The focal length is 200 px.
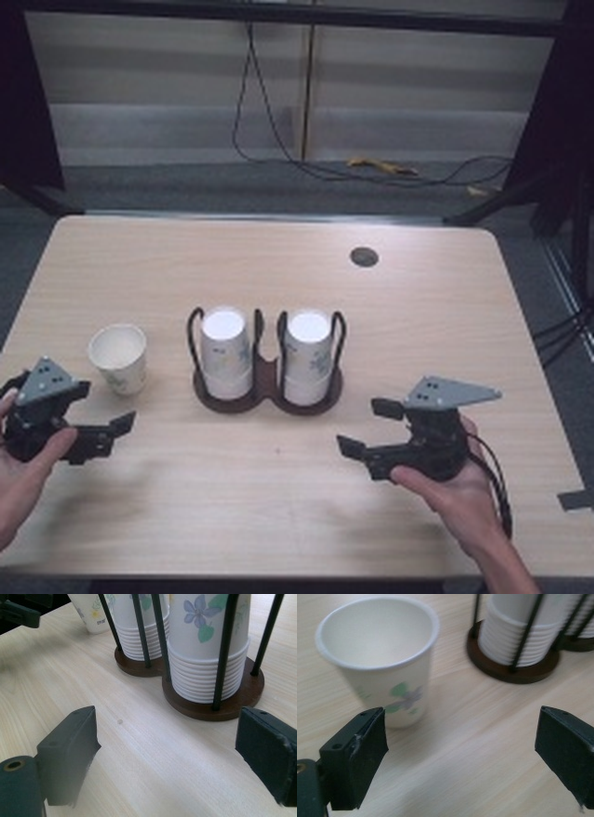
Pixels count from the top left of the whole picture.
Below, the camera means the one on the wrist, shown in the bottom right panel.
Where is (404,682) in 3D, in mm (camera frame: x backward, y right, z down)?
(-120, -25, -14)

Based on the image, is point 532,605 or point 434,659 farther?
point 434,659

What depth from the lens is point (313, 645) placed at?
0.23 metres

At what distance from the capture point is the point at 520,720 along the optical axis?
18.4 cm

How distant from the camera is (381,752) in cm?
9.0

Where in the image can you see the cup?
[384,664]

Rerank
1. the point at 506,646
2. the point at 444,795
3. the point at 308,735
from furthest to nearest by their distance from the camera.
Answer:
1. the point at 506,646
2. the point at 308,735
3. the point at 444,795

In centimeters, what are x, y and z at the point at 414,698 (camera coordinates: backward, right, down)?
(-14.1, -2.2, -0.5)

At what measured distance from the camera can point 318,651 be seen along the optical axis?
0.22 metres

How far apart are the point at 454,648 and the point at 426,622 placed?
0.10 metres

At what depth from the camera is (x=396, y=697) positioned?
13.0cm

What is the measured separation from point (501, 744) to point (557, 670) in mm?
119

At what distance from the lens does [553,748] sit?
0.08 metres

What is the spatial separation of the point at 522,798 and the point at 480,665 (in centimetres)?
13.0

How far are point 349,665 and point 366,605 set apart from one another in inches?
2.51

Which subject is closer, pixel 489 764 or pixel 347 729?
pixel 347 729

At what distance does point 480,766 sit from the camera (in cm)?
15.7

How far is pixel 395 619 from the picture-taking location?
0.15 metres
